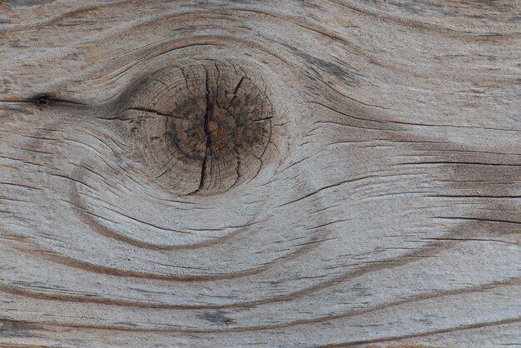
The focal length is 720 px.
sensor-to-wood knot distance (centimetres)	17.4
sensor-to-surface at (378, 255) distance (centimetres)	18.2
sensor-to-surface at (235, 151) distance (centimetres)	17.6
sensor-to-surface at (280, 82) distance (centimetres)	17.6
sensor-to-surface at (480, 52) distance (centimetres)	17.9
the surface at (280, 82) / the wood knot @ (200, 127) distance (centimetres)	2.2
distance the surface at (235, 151) to the surface at (480, 52) (centimetres)	6.6
